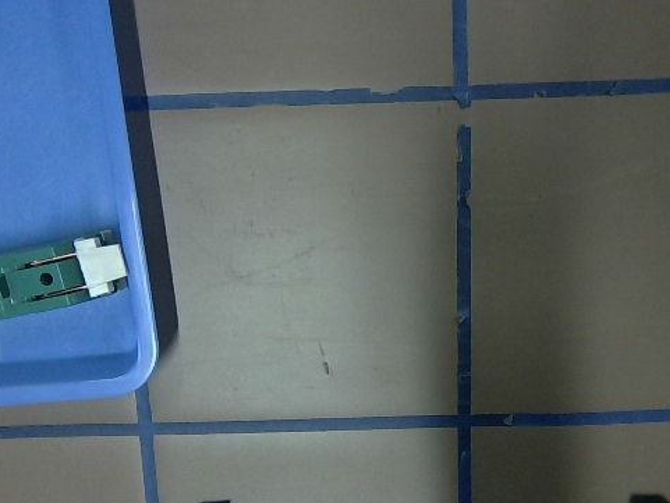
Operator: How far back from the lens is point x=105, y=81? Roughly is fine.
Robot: 431 mm
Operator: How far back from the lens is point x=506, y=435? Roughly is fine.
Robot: 475 mm
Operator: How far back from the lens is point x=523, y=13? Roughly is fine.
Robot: 433 mm
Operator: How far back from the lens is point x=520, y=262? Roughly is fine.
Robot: 457 mm
